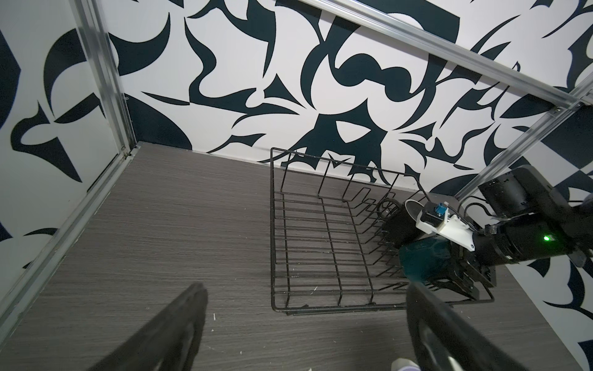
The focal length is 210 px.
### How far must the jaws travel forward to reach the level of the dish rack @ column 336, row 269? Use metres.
0.261 m.

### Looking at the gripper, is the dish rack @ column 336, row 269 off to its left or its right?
That's right.

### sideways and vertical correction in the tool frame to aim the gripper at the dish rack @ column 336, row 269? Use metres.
Move the gripper 0.077 m right and 0.287 m down.

